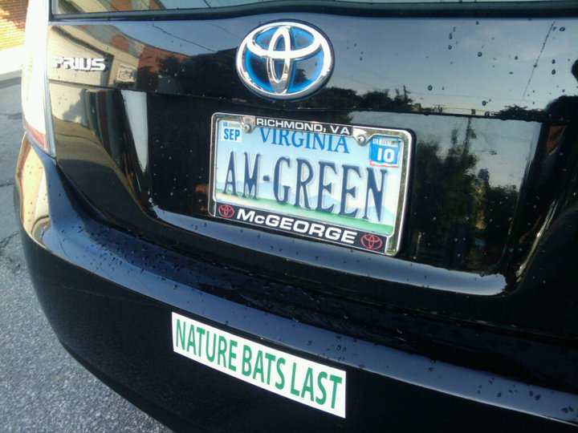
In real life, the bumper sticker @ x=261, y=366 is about 0.28 meters long.
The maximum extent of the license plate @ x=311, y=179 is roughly 0.29 meters.
